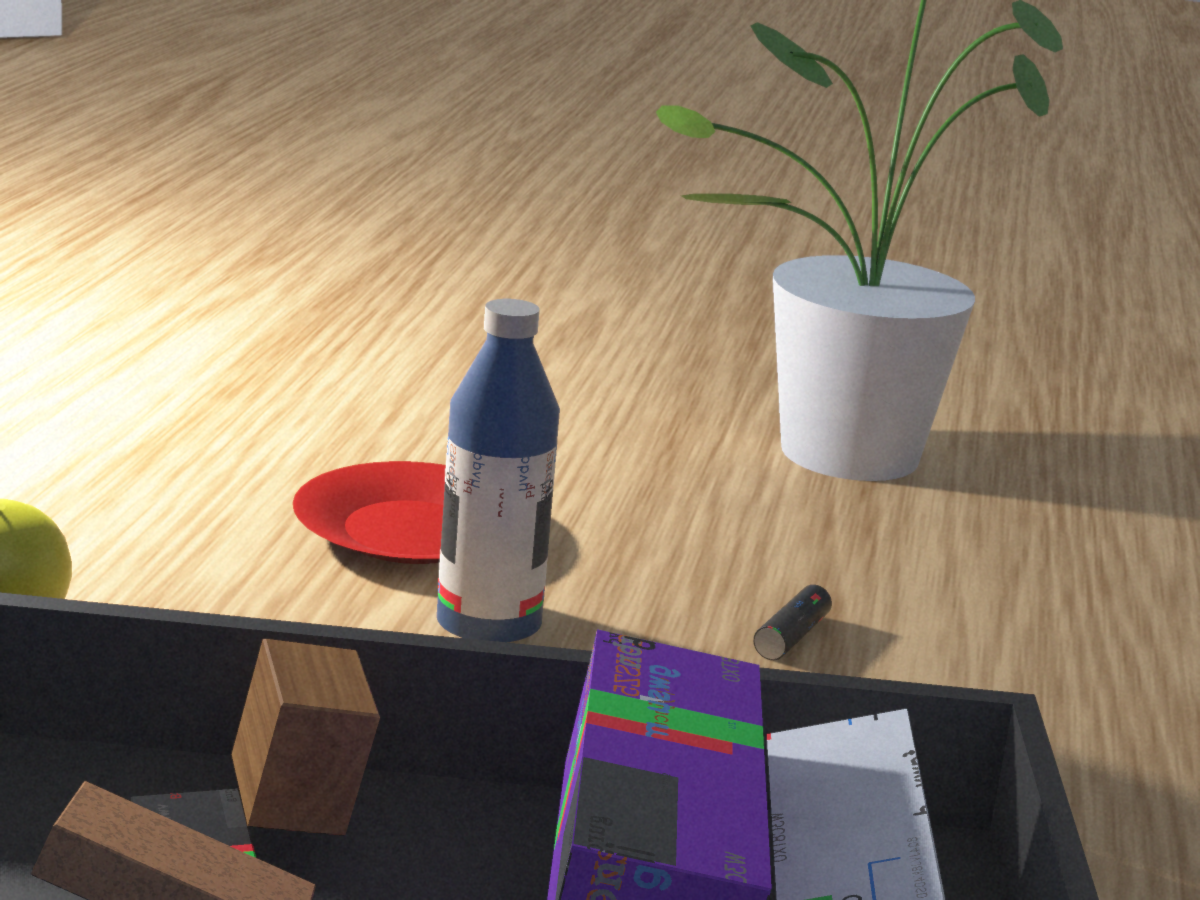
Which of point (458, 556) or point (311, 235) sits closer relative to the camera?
point (458, 556)

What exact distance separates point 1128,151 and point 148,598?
1.67 meters

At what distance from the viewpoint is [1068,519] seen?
1430 millimetres

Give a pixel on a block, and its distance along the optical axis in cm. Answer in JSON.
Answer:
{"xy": [304, 738], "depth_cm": 90.8}

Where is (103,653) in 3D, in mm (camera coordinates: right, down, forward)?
(-244, 100, 1023)

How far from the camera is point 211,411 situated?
147.8 centimetres

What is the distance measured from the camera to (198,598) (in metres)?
1.21

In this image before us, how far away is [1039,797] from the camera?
93.2 centimetres

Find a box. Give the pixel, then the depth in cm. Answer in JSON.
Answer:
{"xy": [664, 779], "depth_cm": 82.2}

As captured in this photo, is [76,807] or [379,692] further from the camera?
[379,692]

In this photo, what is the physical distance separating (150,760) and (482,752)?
0.540 ft

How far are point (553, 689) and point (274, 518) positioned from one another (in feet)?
1.18

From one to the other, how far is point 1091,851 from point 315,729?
0.40 metres

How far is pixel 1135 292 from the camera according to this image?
1.96 m

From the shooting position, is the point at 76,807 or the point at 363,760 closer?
the point at 76,807

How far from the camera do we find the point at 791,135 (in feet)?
8.03

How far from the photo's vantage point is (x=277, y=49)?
8.688 ft

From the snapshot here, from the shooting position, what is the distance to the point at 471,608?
1.18 m

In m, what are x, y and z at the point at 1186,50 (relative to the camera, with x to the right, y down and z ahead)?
(0.912, -0.621, 3.233)
